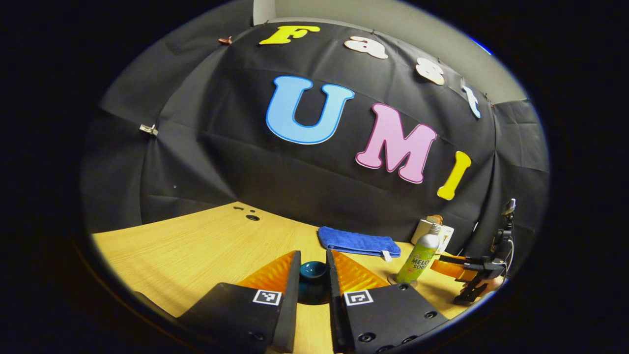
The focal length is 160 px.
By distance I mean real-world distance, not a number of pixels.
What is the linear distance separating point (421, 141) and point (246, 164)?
81.8cm

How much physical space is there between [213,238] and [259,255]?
12.5 cm

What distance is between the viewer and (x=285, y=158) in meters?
0.64

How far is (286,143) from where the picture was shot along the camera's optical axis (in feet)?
2.04

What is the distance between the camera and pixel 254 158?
0.63m

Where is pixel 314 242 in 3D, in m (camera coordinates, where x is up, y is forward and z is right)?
(-0.237, 0.506, -0.011)

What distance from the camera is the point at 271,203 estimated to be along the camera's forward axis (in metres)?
0.70

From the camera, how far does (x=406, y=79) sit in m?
0.60

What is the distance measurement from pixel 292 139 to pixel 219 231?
464 mm

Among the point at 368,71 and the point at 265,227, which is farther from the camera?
the point at 368,71

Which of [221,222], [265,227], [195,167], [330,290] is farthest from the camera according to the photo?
[195,167]

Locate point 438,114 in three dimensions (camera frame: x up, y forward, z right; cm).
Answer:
(42.2, 61.6, 67.6)

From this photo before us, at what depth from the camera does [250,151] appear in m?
0.62

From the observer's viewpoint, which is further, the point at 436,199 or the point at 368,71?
the point at 436,199

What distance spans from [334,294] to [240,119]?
732mm

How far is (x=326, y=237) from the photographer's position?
0.52 meters

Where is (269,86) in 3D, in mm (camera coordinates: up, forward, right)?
(487, 578, -222)

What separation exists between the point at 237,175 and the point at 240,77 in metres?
0.56

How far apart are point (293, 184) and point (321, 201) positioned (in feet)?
0.47

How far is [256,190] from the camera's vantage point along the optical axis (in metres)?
0.68

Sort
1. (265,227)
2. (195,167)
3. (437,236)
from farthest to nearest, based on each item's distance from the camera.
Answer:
(195,167), (265,227), (437,236)

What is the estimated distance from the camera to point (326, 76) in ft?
1.95

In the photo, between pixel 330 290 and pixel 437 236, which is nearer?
pixel 330 290
